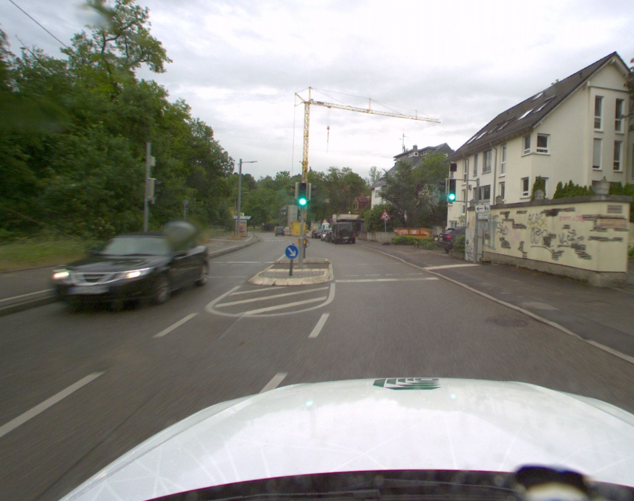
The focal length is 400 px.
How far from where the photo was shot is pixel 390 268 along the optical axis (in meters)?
15.2

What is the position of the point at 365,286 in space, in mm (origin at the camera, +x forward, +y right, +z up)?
(10548, 1360, -938)

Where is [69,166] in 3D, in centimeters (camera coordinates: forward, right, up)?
(2169, -1129, 403)

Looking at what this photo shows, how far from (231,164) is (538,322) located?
6914cm

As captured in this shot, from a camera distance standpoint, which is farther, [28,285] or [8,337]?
[28,285]

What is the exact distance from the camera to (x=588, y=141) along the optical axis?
22738 mm

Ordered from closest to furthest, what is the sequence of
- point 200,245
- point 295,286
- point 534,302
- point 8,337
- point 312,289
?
point 8,337 → point 534,302 → point 312,289 → point 295,286 → point 200,245

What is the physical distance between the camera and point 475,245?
1513 cm

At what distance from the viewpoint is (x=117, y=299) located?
8.81 meters

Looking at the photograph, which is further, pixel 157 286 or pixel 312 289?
pixel 312 289

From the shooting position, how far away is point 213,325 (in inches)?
273

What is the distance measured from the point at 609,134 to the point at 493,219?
51.5ft

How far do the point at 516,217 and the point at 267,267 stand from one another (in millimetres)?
9342

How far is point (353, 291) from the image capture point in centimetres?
985

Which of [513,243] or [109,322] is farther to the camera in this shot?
[513,243]

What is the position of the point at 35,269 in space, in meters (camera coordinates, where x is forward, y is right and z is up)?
(13.74, -7.90, -0.48)

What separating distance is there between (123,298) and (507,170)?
2501 centimetres

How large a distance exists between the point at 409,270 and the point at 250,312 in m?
7.93

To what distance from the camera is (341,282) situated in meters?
11.6

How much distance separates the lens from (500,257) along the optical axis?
14.2 m

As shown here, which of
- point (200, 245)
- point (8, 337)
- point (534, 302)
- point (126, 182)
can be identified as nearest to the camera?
point (8, 337)

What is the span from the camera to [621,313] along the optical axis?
5.99 metres

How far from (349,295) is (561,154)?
21.3m
